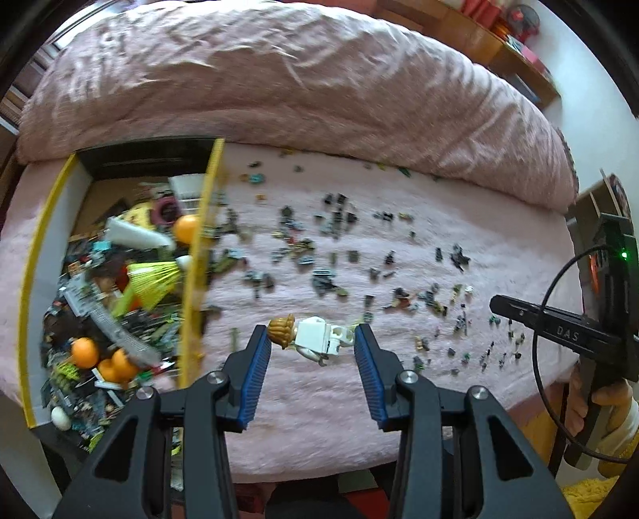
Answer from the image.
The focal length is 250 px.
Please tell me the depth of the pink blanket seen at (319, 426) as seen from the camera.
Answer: around 10.9 inches
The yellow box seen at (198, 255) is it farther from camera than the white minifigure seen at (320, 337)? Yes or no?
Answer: yes
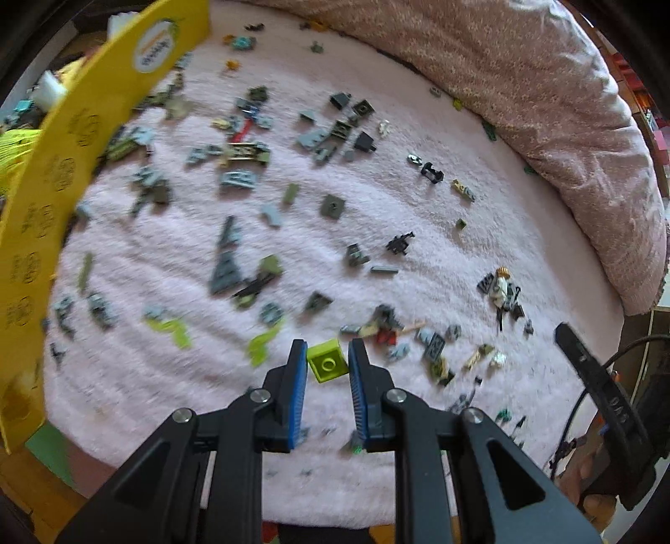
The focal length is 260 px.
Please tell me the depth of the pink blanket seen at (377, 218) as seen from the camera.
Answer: around 7.3 inches
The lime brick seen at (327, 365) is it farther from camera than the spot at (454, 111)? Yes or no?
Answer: no
